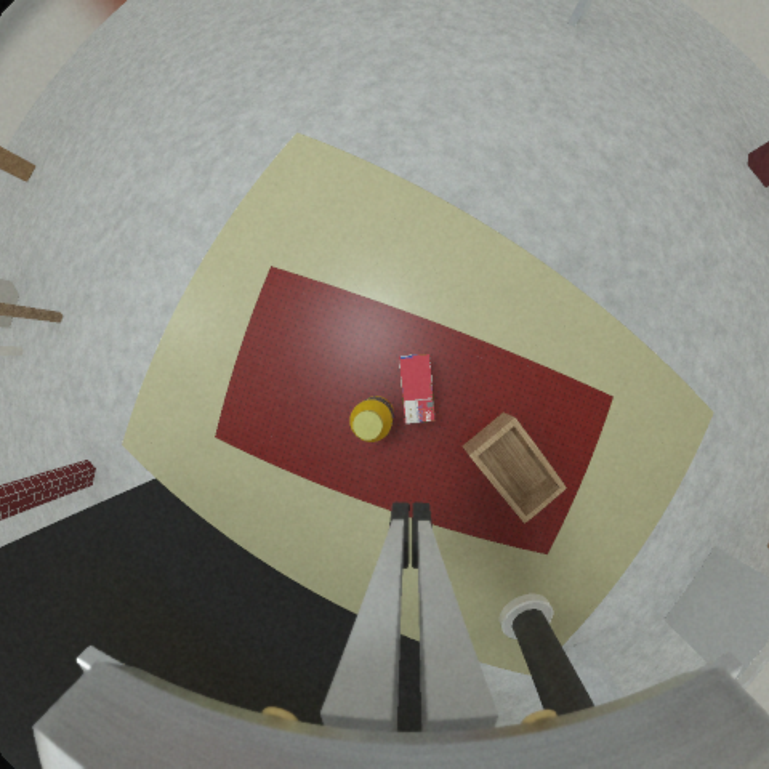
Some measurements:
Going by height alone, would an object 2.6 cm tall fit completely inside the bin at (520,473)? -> Yes.
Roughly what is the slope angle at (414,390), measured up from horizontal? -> Approximately 0 deg.
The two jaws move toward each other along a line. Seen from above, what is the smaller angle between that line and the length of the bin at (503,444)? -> Approximately 50 deg.
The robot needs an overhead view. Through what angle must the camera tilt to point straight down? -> Approximately 4 deg.
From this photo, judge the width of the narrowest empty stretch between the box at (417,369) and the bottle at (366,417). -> Approximately 1.4 cm.
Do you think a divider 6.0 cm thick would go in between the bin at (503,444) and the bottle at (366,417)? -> Yes.
